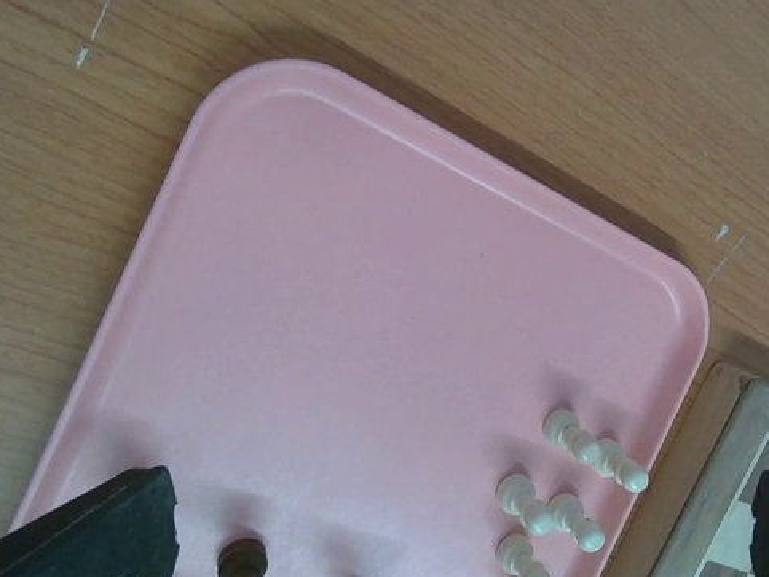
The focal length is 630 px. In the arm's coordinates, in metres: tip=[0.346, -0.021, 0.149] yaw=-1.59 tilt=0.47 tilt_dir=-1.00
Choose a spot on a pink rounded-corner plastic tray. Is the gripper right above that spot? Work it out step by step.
Pink rounded-corner plastic tray: at (358, 310)
Where the gripper would land: (315, 317)
Error right in the image ≈ 0.015 m
Error up in the image ≈ 0.001 m
Image right, in the arm's axes = (cos(yaw), sin(yaw)) = (cos(-1.59), sin(-1.59)) = (-0.019, -1.000)
Image up, in the arm's axes = (-sin(yaw), cos(yaw)) = (1.000, -0.019)
Move = error right * image right + error up * image up = 0.015 * (-0.019, -1.000) + 0.001 * (1.000, -0.019) = (0.001, -0.015) m
New position = tip + move = (0.346, -0.021) + (0.001, -0.015) = (0.347, -0.036) m
Distance to move = sqrt(0.001^2 + (-0.015)^2) = 0.015 m
Lined up (within 0.02 m)? 0.015 < 0.02, so yes
